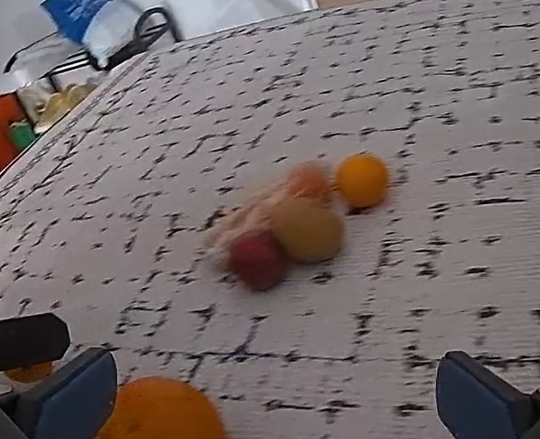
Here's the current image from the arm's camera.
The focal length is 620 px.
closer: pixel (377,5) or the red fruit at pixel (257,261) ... red fruit at pixel (257,261)
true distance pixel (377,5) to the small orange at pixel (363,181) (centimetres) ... 28
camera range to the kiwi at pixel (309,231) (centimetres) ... 24
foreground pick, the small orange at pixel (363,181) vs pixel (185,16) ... small orange at pixel (363,181)
